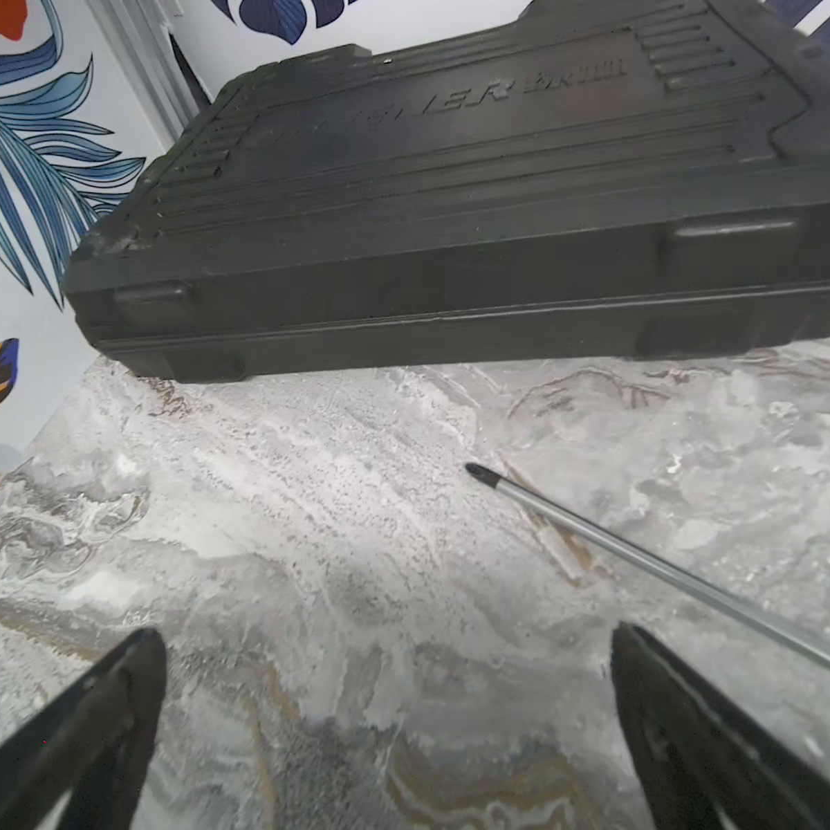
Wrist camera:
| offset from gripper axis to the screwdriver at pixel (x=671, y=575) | Right by 9.2 cm, down by 3.1 cm. |
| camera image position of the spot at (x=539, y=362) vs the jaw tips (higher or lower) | Higher. |
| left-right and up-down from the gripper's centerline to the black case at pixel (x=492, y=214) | Right by 3.9 cm, up by 6.5 cm. |
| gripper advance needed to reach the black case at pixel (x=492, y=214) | 12.4 cm. |
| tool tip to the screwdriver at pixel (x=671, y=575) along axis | 4.8 cm. |
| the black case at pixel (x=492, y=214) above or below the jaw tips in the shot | Above. |
